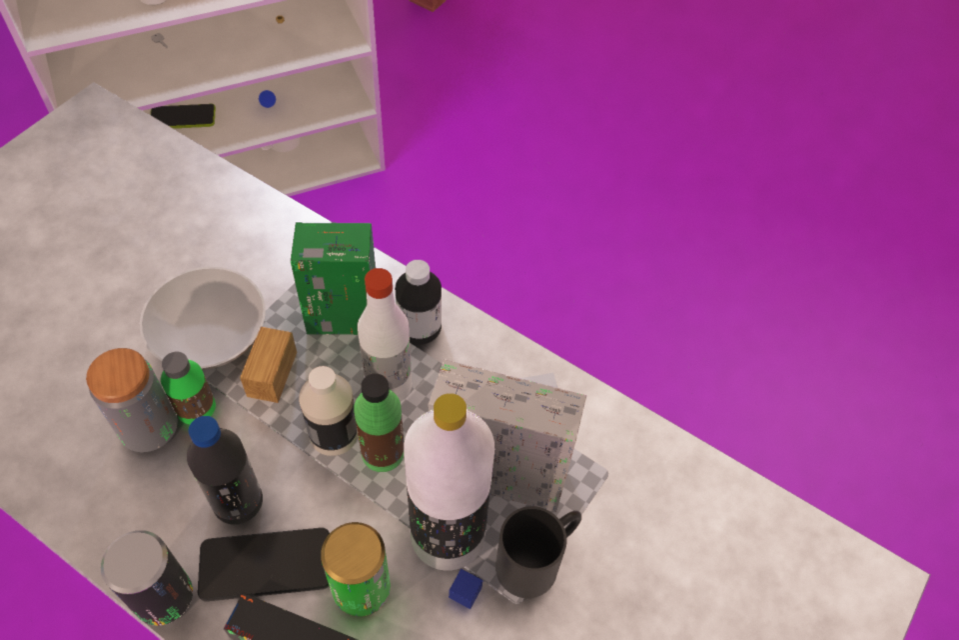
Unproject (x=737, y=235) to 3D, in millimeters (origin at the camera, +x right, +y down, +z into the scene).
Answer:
(627, -205, 2193)

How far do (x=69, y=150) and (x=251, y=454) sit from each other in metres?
0.61

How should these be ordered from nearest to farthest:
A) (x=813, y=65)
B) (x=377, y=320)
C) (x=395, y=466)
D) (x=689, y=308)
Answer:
(x=377, y=320) → (x=395, y=466) → (x=689, y=308) → (x=813, y=65)

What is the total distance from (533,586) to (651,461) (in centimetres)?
23.9

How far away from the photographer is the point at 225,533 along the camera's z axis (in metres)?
1.06

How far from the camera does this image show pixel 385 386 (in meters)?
0.98

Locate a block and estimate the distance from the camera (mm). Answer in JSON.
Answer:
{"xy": [269, 364], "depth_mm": 1129}

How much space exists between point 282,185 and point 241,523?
4.262 feet

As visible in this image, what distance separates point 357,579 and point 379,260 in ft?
1.69

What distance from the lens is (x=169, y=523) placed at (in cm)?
106.5

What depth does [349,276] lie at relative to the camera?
3.637 ft

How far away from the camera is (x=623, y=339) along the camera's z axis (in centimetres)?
201.3

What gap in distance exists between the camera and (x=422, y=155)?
2.31 meters

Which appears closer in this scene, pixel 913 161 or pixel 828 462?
pixel 828 462

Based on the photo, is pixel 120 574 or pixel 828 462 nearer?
pixel 120 574

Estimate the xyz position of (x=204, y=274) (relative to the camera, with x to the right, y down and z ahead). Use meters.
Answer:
(-0.372, -0.061, 1.221)

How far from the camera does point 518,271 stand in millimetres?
2109

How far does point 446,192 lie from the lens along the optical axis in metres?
2.24
